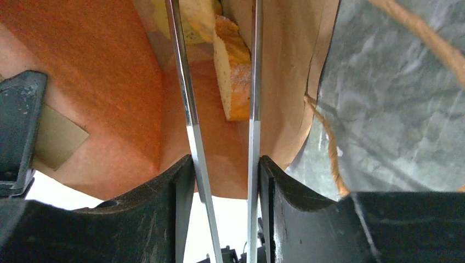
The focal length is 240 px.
Relative to my gripper, is the bag at 98,71 on the left or the right?
left
How far away along the pointing direction is the bag at 98,71 from the gripper fingertips? (in meters) Digits only.
0.099
